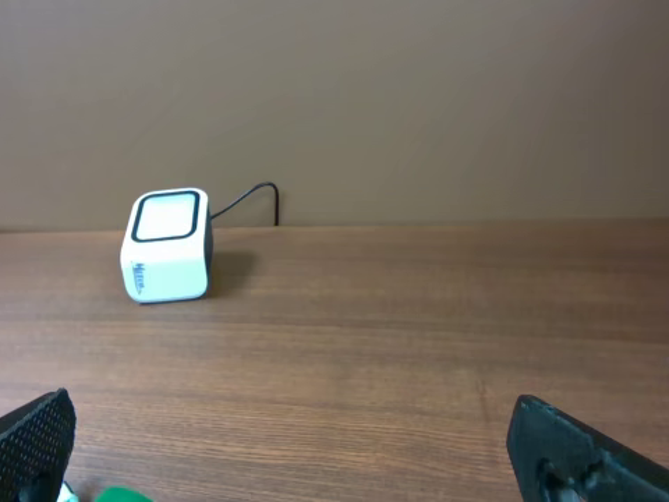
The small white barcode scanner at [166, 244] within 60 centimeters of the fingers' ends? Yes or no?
Yes

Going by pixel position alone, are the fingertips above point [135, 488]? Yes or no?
Yes

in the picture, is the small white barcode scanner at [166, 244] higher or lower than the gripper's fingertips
Higher

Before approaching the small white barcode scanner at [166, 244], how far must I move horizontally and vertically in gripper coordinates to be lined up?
13.3 centimeters to the left and 12.0 centimeters down

